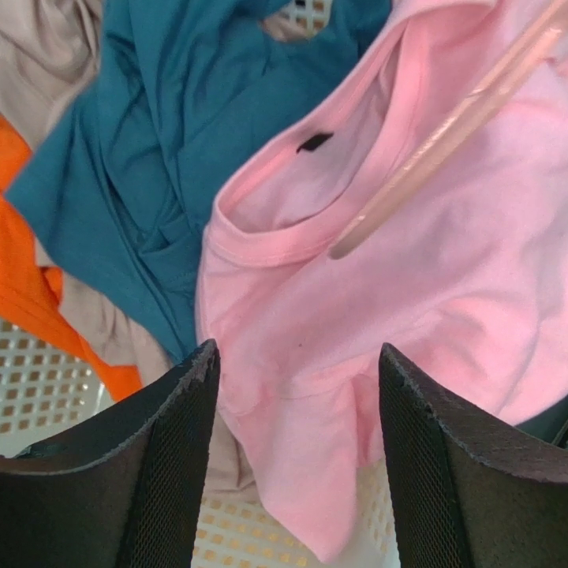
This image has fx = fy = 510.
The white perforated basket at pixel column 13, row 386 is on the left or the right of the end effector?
left

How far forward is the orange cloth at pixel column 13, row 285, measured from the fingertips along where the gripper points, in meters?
roughly 0.102 meters

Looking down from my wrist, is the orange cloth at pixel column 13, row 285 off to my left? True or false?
true

